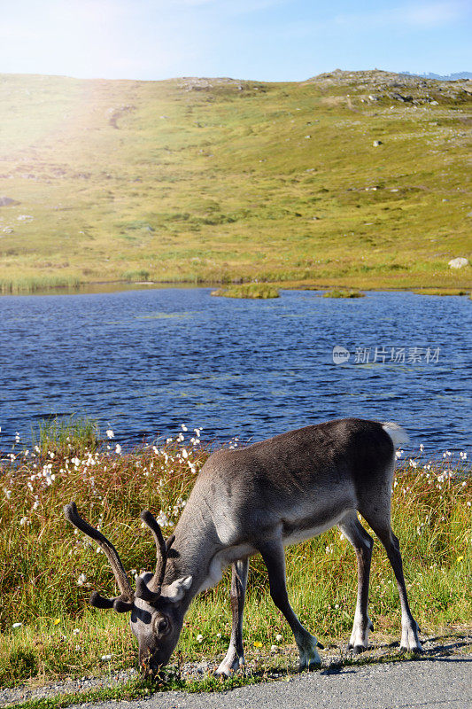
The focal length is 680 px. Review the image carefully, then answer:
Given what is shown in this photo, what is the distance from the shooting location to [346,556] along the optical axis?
10578mm

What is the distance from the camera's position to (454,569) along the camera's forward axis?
32.0 ft

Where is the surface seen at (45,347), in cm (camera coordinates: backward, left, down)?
(-4312, 1200, -42)

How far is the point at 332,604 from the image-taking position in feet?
29.0

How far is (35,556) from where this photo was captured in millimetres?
10164

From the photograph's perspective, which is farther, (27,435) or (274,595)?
(27,435)

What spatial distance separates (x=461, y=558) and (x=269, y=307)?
5575cm

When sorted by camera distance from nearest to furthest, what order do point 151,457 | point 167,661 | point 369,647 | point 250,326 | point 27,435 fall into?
point 167,661 < point 369,647 < point 151,457 < point 27,435 < point 250,326

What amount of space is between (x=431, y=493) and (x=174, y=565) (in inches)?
316

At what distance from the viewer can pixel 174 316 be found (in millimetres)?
59375

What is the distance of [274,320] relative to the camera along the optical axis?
54.8 m

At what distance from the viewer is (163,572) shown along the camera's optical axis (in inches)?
248

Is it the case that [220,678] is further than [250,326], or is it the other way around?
[250,326]

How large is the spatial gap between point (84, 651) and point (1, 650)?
0.90 metres

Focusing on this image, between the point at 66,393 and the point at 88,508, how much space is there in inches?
714

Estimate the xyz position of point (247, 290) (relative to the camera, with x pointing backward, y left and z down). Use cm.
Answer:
(-7912, -133, -742)

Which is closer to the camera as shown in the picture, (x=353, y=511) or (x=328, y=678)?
(x=328, y=678)

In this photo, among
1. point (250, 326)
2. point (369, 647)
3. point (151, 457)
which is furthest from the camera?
point (250, 326)

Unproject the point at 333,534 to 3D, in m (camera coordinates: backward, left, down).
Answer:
(-11.47, -1.63, 3.02)

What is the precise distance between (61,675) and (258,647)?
2.15 meters

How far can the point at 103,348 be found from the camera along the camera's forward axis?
42.1 meters

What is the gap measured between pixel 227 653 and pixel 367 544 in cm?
209

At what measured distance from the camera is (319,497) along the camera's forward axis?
7293 mm
